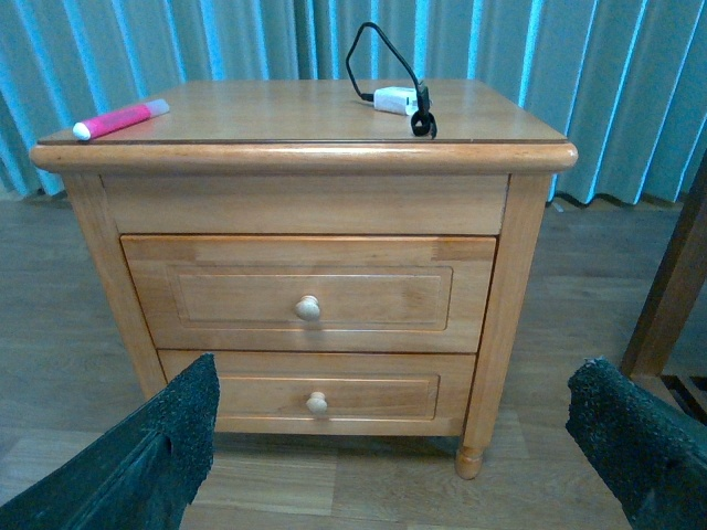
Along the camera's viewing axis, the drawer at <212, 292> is 46cm out.
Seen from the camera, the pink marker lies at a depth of 40cm.
